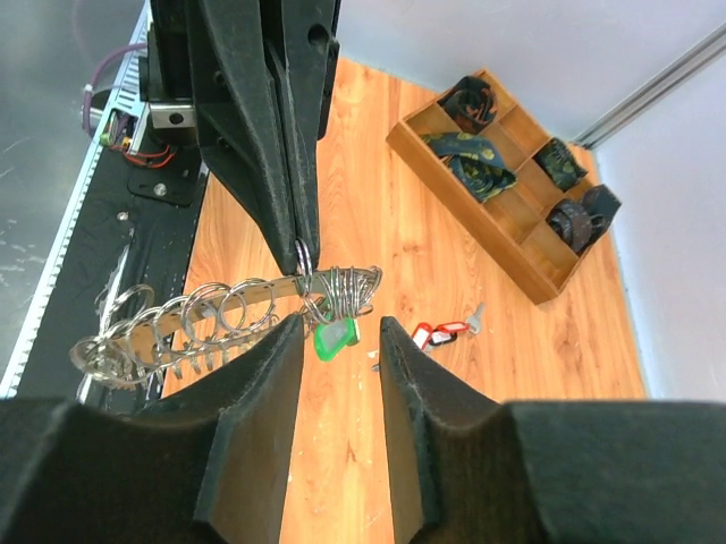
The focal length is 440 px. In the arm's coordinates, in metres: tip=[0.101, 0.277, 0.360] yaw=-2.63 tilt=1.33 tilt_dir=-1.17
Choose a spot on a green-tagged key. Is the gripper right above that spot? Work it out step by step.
Green-tagged key: at (331, 337)
Spot straight below the gripper: (208, 423)
Gap right in the picture ≈ 0.008 m
Gap up in the picture ≈ 0.006 m
Picture right, in the arm's axes = (cos(yaw), sin(yaw)) = (cos(-2.63), sin(-2.63)) = (-0.872, -0.490)
Picture up, in the arm's axes = (-sin(yaw), cos(yaw)) = (0.490, -0.872)
Move = gap right × picture right + gap up × picture up = 0.008 × (-0.872, -0.490) + 0.006 × (0.490, -0.872) = (-0.004, -0.009) m
New position = tip + move = (0.101, 0.277) + (-0.004, -0.009) = (0.097, 0.268) m
Distance to move = √((-0.004)² + (-0.009)²) = 0.010 m
Lined up (within 0.02 m)? 0.010 < 0.02, so yes
